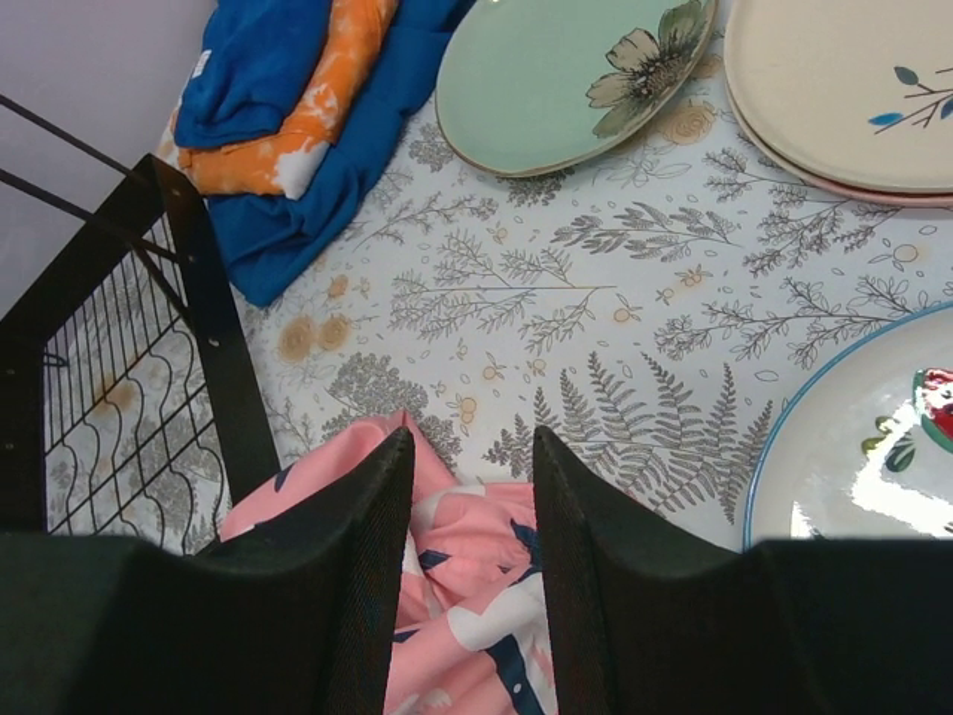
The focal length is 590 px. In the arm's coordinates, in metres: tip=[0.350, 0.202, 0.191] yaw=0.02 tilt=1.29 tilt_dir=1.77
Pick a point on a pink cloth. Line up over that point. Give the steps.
Pink cloth: at (471, 636)
Where the gripper would land: (656, 513)
Error right in the image ≈ -0.055 m
Error up in the image ≈ -0.054 m
Image right, in the arm's axes = (cos(yaw), sin(yaw)) = (cos(0.02), sin(0.02)) = (1.000, 0.020)
Image up, in the arm's axes = (-sin(yaw), cos(yaw)) = (-0.020, 1.000)
Move = error right × image right + error up × image up = -0.055 × (1.000, 0.020) + (-0.054) × (-0.020, 1.000) = (-0.054, -0.055) m
Target = tip + move = (0.350, 0.202) + (-0.054, -0.055) = (0.296, 0.147) m
Distance to move = √((-0.054)² + (-0.055)²) = 0.077 m
Lined up before the move (within 0.02 m)? 0.077 ≥ 0.02, so no
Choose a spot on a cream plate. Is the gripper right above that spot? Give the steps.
Cream plate: at (842, 82)
Where the gripper would land: (656, 513)
Error right in the image ≈ 0.119 m
Error up in the image ≈ 0.200 m
Image right, in the arm's axes = (cos(yaw), sin(yaw)) = (cos(0.02), sin(0.02)) = (1.000, 0.020)
Image up, in the arm's axes = (-sin(yaw), cos(yaw)) = (-0.020, 1.000)
Move = error right × image right + error up × image up = 0.119 × (1.000, 0.020) + 0.200 × (-0.020, 1.000) = (0.115, 0.202) m
Target = tip + move = (0.350, 0.202) + (0.115, 0.202) = (0.465, 0.404) m
Distance to move = √(0.115² + 0.202²) = 0.232 m
Lined up (within 0.02 m)? 0.232 ≥ 0.02, so no
